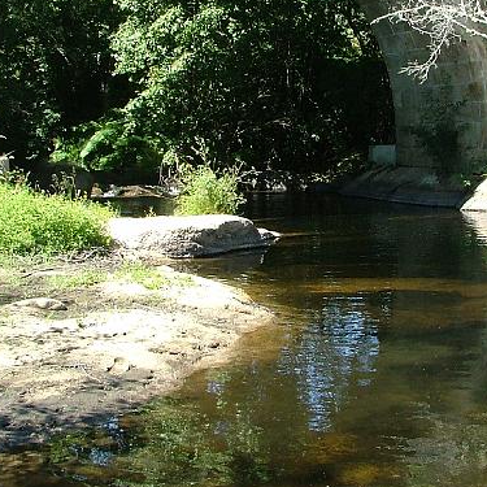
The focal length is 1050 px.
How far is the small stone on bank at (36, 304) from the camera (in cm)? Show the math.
Edges: (12, 303), (67, 309)
Physical size: about 34.2 cm
Apparent size = sqrt((67 - 12)^2 + (309 - 303)^2) = 55 px
Depth = focal length * physical size / apparent size = 1050 * 34.2 / 55 = 652.9 cm
